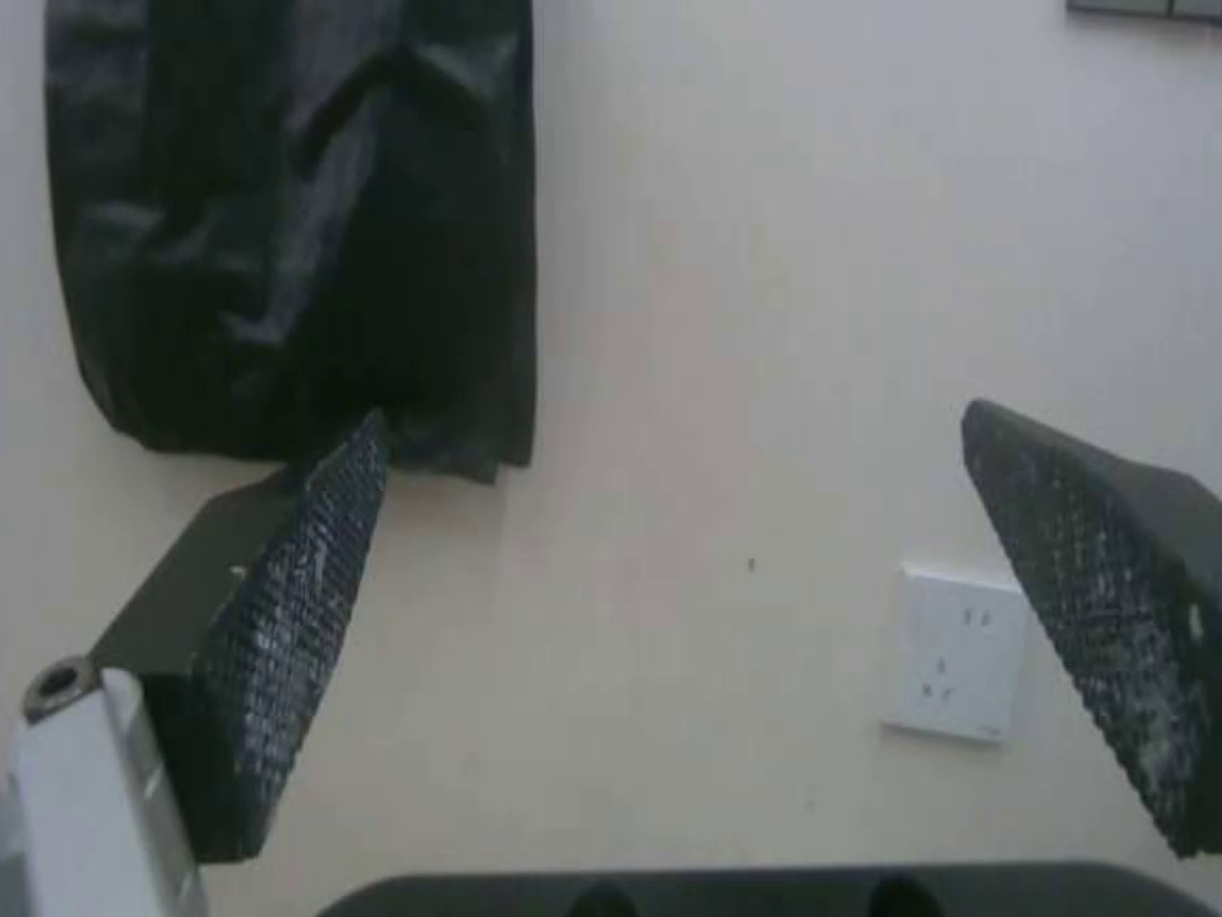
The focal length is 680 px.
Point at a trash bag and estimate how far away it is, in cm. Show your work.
Location: (291, 86)
Edge pixels: (51, 191), (532, 191)
Size in the image = 532 − 51 = 481 px
Physical size ≈ 30.1 cm
Distance from the camera = focal length × physical size / size in the image = 680 × 30.1 / 481 = 42.6 cm
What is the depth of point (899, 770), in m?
0.51
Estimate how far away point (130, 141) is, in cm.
40.8
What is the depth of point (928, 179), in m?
0.43
